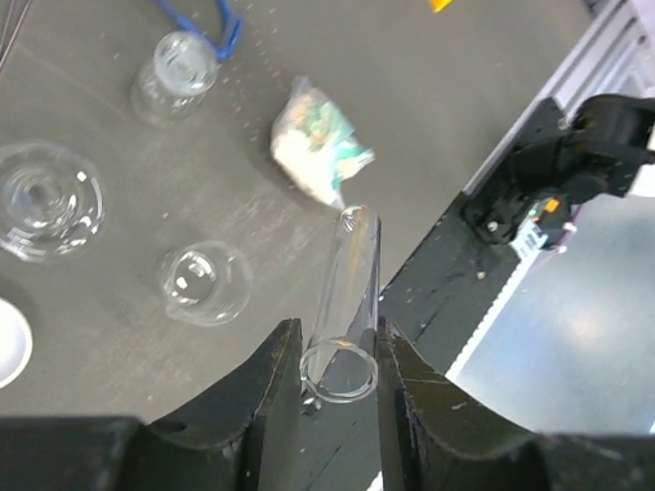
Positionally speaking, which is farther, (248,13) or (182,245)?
(248,13)

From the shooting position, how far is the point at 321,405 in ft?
1.485

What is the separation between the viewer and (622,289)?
66.0 cm

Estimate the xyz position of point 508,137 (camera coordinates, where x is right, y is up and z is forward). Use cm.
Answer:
(20.5, 12.2, 57.0)

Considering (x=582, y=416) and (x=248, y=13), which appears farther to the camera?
(x=582, y=416)

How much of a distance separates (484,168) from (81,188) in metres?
0.398

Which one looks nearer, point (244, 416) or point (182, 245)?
point (244, 416)

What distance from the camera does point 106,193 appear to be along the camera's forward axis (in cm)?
37.7

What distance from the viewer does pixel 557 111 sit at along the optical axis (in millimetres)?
600

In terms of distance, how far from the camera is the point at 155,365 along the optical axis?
39.0 cm

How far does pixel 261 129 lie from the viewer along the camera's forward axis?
0.434 metres

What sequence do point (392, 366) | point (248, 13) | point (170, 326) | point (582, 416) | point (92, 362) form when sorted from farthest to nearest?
point (582, 416) > point (248, 13) > point (170, 326) > point (92, 362) > point (392, 366)

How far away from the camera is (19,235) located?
1.125 feet

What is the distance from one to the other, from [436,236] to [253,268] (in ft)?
0.652

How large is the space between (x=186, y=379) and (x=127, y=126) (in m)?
0.201

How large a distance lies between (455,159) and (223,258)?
27.0cm

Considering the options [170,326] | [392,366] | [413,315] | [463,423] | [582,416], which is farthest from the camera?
[582,416]

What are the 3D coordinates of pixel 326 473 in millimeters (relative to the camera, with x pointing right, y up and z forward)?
(-1, -209, 451)

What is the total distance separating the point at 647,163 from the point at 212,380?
0.408m

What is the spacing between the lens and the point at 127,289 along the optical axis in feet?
1.253

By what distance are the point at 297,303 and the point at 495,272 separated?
9.37 inches

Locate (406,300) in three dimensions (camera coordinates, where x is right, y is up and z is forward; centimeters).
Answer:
(7.9, -5.5, 49.9)

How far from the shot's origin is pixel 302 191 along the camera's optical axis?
17.76 inches
